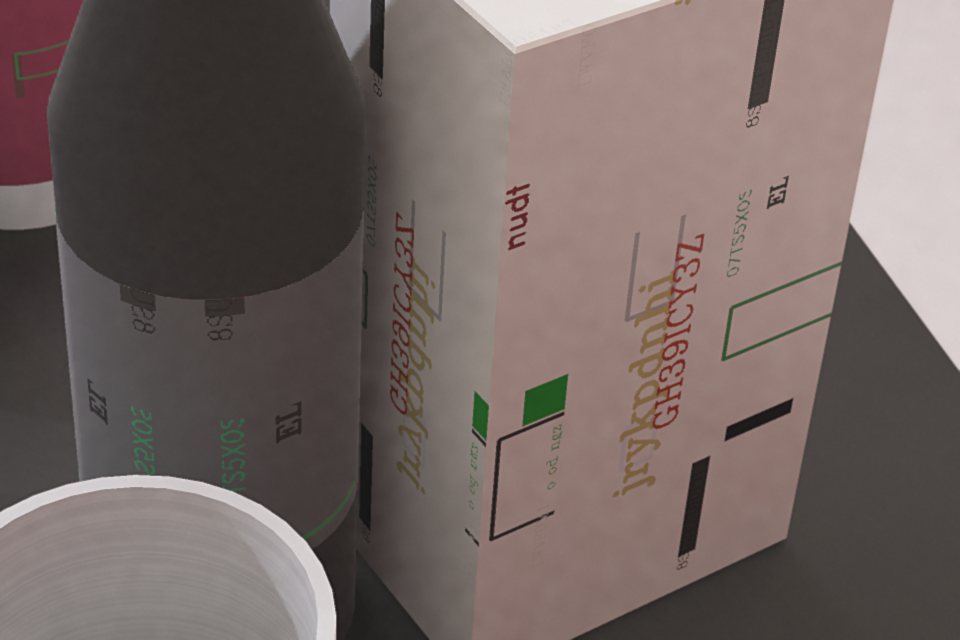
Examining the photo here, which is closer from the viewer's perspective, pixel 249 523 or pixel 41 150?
pixel 249 523

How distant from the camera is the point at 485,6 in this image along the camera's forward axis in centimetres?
39.8

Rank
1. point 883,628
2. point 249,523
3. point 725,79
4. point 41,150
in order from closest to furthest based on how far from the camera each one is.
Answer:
point 249,523
point 725,79
point 883,628
point 41,150

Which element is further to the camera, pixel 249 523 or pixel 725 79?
pixel 725 79

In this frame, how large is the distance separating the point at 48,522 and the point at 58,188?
0.065 m

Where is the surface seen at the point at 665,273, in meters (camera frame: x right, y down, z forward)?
(0.037, -0.009, 0.449)

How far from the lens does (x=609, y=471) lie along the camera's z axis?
479mm

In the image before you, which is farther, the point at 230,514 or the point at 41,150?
the point at 41,150

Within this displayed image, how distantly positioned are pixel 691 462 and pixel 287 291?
0.382ft

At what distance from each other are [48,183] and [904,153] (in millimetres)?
1767

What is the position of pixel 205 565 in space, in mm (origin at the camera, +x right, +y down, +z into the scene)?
(-50, 45, 410)

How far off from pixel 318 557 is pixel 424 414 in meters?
0.039

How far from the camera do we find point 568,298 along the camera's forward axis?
43.6 centimetres

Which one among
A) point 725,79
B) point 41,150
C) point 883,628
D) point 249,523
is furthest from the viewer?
point 41,150

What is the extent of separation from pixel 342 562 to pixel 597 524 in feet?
0.185

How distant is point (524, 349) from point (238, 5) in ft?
0.302

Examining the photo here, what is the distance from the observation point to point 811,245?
47.2 cm

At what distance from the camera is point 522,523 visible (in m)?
0.472

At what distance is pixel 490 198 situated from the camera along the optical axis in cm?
41.3

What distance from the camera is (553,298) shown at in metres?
0.434

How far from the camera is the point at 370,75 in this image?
43.9 centimetres

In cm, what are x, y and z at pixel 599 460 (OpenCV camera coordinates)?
(2.5, 3.0, 47.4)

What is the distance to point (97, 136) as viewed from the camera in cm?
40.3
